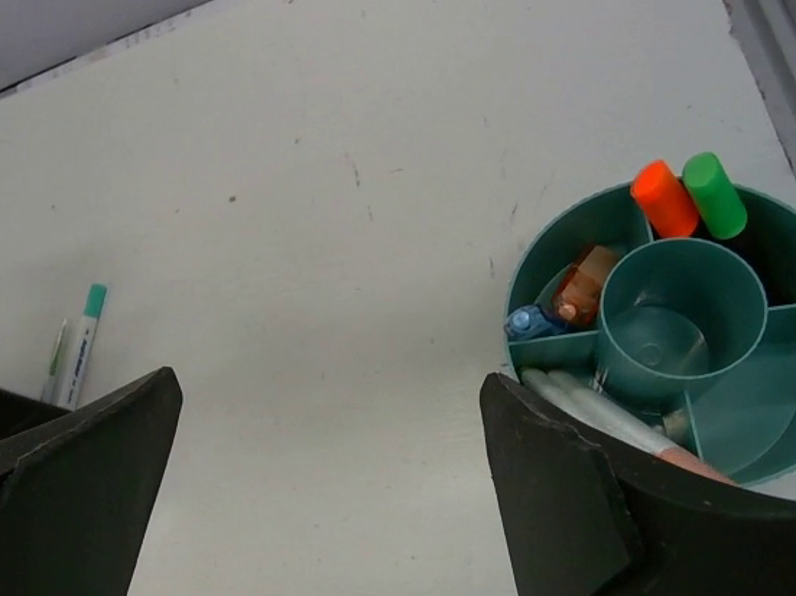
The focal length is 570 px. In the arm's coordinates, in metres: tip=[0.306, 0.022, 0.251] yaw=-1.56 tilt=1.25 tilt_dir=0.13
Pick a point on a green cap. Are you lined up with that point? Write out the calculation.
Green cap: at (707, 182)
Spot straight below the gripper: (471, 465)
Error right in the picture ≈ 0.128 m
Error up in the picture ≈ 0.106 m
Picture right, in the arm's axes = (cos(yaw), sin(yaw)) = (cos(-1.56), sin(-1.56)) = (0.011, -1.000)
Picture up, in the arm's axes = (-sin(yaw), cos(yaw)) = (1.000, 0.011)
Move = error right × picture right + error up × picture up = 0.128 × (0.011, -1.000) + 0.106 × (1.000, 0.011) = (0.107, -0.127) m
Target = tip + move = (0.306, 0.022) + (0.107, -0.127) = (0.413, -0.105) m
Distance to move = √(0.107² + (-0.127)²) = 0.166 m
Lined up (within 0.02 m)? 0.166 ≥ 0.02, so no
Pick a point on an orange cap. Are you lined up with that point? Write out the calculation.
Orange cap: at (659, 191)
Spot straight below the gripper: (471, 465)
Error right in the picture ≈ 0.110 m
Error up in the picture ≈ 0.107 m
Picture right, in the arm's axes = (cos(yaw), sin(yaw)) = (cos(-1.56), sin(-1.56)) = (0.011, -1.000)
Picture up, in the arm's axes = (-sin(yaw), cos(yaw)) = (1.000, 0.011)
Move = error right × picture right + error up × picture up = 0.110 × (0.011, -1.000) + 0.107 × (1.000, 0.011) = (0.108, -0.109) m
Target = tip + move = (0.306, 0.022) + (0.108, -0.109) = (0.414, -0.087) m
Distance to move = √(0.108² + (-0.109)²) = 0.153 m
Lined up (within 0.02 m)? 0.153 ≥ 0.02, so no
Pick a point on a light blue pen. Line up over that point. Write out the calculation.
Light blue pen: at (78, 360)
Spot straight below the gripper: (471, 465)
Error right in the picture ≈ -0.327 m
Error up in the picture ≈ 0.096 m
Picture right, in the arm's axes = (cos(yaw), sin(yaw)) = (cos(-1.56), sin(-1.56)) = (0.011, -1.000)
Picture up, in the arm's axes = (-sin(yaw), cos(yaw)) = (1.000, 0.011)
Move = error right × picture right + error up × picture up = -0.327 × (0.011, -1.000) + 0.096 × (1.000, 0.011) = (0.092, 0.328) m
Target = tip + move = (0.306, 0.022) + (0.092, 0.328) = (0.398, 0.350) m
Distance to move = √(0.092² + 0.328²) = 0.341 m
Lined up already (within 0.02 m)? 0.341 ≥ 0.02, so no
